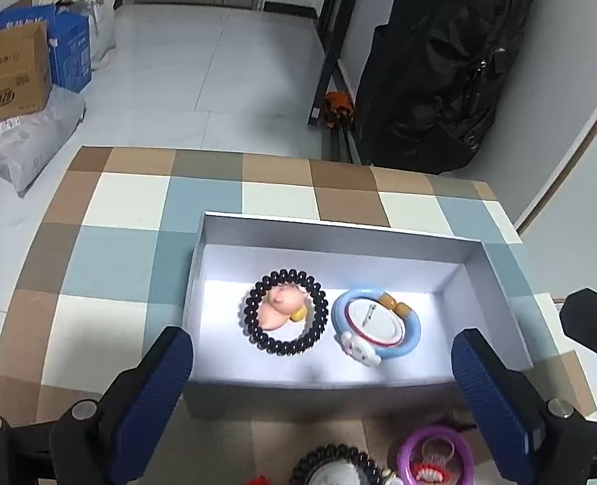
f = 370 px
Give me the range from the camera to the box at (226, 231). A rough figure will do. About 21 cm from the camera.
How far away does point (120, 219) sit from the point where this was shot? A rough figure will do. The camera is 26 cm from point (120, 219).
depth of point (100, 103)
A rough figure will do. Its depth is about 107 cm.
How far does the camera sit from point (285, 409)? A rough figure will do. Approximately 17 cm.
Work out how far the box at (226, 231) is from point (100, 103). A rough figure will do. It comes to 118 cm.
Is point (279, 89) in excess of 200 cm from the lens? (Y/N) N.
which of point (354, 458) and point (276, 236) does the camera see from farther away Farther: point (276, 236)
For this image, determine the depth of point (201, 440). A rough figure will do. Depth: 17 cm.
